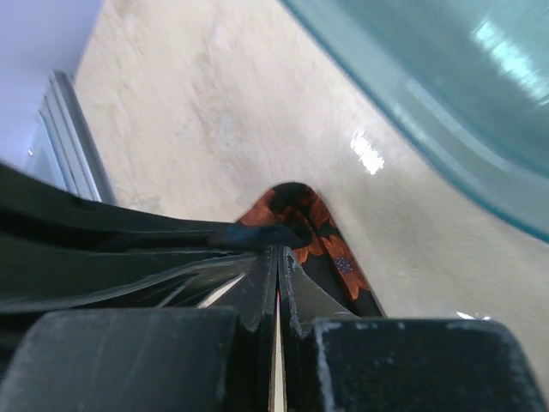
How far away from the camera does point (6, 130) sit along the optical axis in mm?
481

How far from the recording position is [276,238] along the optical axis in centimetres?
15.7

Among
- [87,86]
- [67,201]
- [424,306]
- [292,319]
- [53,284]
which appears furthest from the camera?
[87,86]

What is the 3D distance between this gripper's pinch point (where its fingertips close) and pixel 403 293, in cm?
7.9

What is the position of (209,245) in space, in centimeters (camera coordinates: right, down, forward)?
(-3.3, 1.5, 15.5)

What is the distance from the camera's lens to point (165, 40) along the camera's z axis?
0.973ft

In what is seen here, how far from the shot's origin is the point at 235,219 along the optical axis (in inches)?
10.14

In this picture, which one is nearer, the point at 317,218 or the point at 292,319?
the point at 292,319

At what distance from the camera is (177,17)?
284mm

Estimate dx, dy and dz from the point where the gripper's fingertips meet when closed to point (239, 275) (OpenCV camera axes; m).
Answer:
(-0.020, 0.014, 0.021)

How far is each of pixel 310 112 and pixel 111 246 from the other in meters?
0.138

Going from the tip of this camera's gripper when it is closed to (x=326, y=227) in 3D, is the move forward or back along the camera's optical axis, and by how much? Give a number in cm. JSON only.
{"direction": "forward", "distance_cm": 5.0}

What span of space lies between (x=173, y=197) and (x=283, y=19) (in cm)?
17.3

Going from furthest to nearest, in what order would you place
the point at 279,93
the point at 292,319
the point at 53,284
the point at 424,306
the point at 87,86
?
1. the point at 87,86
2. the point at 279,93
3. the point at 424,306
4. the point at 53,284
5. the point at 292,319

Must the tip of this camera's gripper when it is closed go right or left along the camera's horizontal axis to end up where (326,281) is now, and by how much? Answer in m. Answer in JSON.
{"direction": "right", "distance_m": 0.027}

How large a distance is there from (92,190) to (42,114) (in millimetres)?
174

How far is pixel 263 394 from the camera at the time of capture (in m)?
0.064

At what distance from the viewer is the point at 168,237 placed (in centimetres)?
14.3

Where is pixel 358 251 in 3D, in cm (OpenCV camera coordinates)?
(4.5, 2.3, 19.6)

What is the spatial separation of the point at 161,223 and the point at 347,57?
0.137 m

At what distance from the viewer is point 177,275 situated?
136 mm

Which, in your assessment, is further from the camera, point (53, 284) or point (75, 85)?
point (75, 85)

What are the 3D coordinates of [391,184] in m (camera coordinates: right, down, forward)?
(0.059, -0.014, 0.181)

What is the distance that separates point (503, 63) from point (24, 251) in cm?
19.4

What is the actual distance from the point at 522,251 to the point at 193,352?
16.3 cm

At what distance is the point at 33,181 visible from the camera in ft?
0.373

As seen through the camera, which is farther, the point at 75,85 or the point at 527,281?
the point at 75,85
